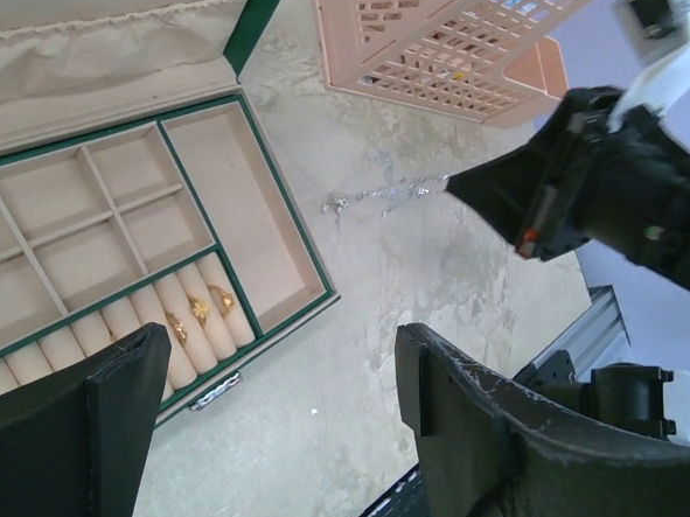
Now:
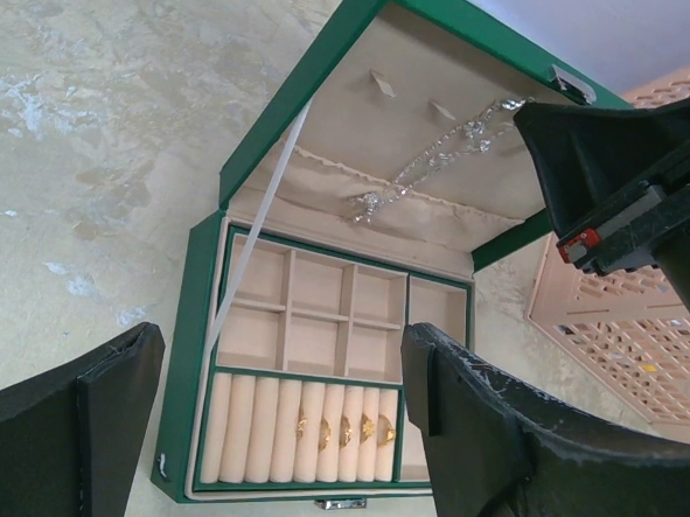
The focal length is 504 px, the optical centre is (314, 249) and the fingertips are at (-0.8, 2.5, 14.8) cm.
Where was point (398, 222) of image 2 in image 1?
[99, 69]
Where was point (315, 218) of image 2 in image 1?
out of view
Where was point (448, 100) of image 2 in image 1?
out of view
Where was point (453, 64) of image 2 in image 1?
out of view
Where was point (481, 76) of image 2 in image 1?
out of view
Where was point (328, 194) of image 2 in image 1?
out of view
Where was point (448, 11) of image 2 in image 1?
out of view
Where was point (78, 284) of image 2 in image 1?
out of view
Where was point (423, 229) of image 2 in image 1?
[142, 59]
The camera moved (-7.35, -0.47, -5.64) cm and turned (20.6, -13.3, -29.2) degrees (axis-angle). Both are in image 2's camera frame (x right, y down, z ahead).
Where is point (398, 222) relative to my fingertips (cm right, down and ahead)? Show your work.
In image 1: (99, 69)
Lens distortion: small
Corrected for the turn = (99, 69) rotated by (-20.6, 13.3, 29.2) degrees = (291, 212)
Parallax in x = 291 - 398 = -107 px
Pixels from centre = 291 - 314 = -23 px
Depth = (focal length * move right - pixels from centre * move ahead) / parallax = (504 * (-7.35) - (-23) * (-5.64)) / (-107) = (-3704.4 - 129.72) / (-107) = -3834.12 / (-107) = 35.8 cm
Right of the camera = (x - centre x) * depth / focal length = (398 - 314) * 35.8 / 504 = 6.0 cm
Down from the camera = (y - centre y) * depth / focal length = (222 - 249) * 35.8 / 504 = -1.9 cm
From the fingertips = (right, down, depth) - fingertips = (6.0, -1.9, 35.8) - (-0.8, 2.5, 14.8) = (6.8, -4.4, 21.0) cm
Would closing now pinch that exact spot? no
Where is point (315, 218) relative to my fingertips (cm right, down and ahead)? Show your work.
In image 1: out of view, so can't triangulate
Depth by eye ≈ 34.8 cm
Right of the camera = (x - centre x) * depth / focal length = (315 - 314) * 34.8 / 504 = 0.1 cm
Down from the camera = (y - centre y) * depth / focal length = (218 - 249) * 34.8 / 504 = -2.1 cm
From the fingertips = (right, down, depth) - fingertips = (0.1, -2.1, 34.8) - (-0.8, 2.5, 14.8) = (0.9, -4.6, 20.0) cm
Would closing now pinch that exact spot? no
